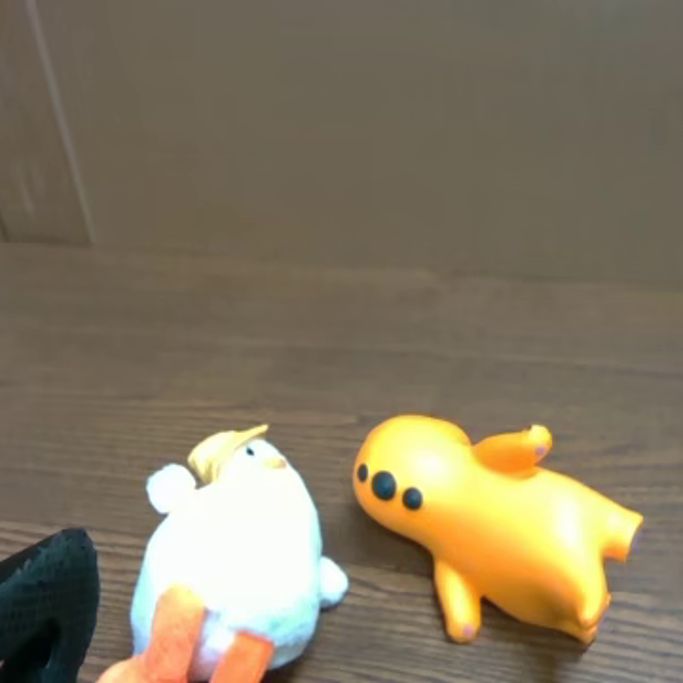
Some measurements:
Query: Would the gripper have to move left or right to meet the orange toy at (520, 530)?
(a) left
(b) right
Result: (b)
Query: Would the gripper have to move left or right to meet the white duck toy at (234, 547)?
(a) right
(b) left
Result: (b)
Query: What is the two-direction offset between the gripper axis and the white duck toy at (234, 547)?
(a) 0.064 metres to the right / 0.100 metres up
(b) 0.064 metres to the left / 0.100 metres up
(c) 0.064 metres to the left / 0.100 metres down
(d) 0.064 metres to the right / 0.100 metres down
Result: (c)
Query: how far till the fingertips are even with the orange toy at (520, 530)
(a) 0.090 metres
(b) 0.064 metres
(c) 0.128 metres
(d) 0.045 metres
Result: (c)
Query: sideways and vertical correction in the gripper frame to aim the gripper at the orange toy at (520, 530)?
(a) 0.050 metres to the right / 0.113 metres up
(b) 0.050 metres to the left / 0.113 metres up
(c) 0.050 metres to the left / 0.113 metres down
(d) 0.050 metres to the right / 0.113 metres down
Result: (d)
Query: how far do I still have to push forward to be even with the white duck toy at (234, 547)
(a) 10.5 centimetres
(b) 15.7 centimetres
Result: (a)
